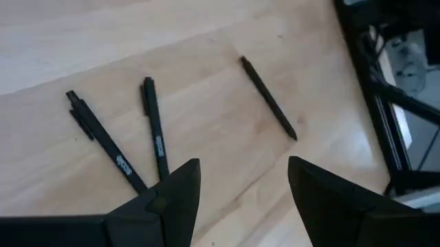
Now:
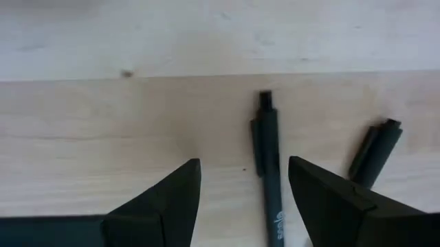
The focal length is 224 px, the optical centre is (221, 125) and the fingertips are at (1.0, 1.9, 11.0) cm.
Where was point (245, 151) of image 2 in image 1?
[72, 128]
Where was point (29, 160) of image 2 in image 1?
out of view
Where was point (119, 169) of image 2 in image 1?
out of view
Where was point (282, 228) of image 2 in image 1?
[126, 167]
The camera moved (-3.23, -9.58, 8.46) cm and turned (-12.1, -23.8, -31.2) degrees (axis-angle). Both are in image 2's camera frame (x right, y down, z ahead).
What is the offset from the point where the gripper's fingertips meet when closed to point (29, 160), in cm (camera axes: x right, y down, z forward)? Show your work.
Match in image 1: out of view, so can't triangulate
Estimated depth ~ 9.8 cm
Right of the camera = (x - centre x) * depth / focal length = (29 - 221) * 9.8 / 224 = -8.4 cm
Down from the camera = (y - centre y) * depth / focal length = (160 - 125) * 9.8 / 224 = 1.5 cm
Offset = (right, down, depth) - fingertips = (-8.4, 1.5, 9.8) - (1.0, 1.9, 11.0) = (-9.4, -0.4, -1.2) cm
If I closed now, would that point be between the fingertips? no
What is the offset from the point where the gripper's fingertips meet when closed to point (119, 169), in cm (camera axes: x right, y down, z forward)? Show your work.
Match in image 1: out of view, so can't triangulate
Estimated depth ~ 10.4 cm
Right of the camera = (x - centre x) * depth / focal length = (119 - 221) * 10.4 / 224 = -4.7 cm
Down from the camera = (y - centre y) * depth / focal length = (169 - 125) * 10.4 / 224 = 2.0 cm
Offset = (right, down, depth) - fingertips = (-4.7, 2.0, 10.4) - (1.0, 1.9, 11.0) = (-5.7, 0.1, -0.6) cm
If I closed now, would that point be between the fingertips? no
